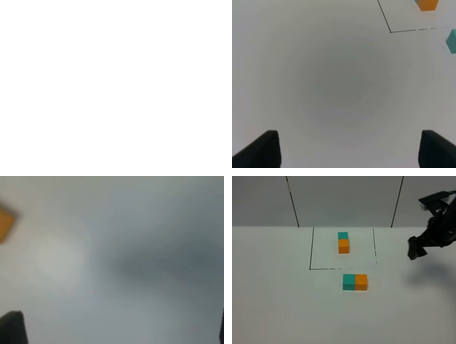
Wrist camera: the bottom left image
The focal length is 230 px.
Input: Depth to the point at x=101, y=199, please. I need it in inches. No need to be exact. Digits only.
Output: 11
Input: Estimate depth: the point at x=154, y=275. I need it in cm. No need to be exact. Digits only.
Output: 28
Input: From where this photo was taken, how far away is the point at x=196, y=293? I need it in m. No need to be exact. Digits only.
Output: 0.28
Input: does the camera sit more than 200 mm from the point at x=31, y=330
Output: Yes
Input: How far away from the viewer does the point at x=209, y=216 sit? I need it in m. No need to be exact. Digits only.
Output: 0.27
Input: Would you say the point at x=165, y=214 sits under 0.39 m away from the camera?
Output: Yes
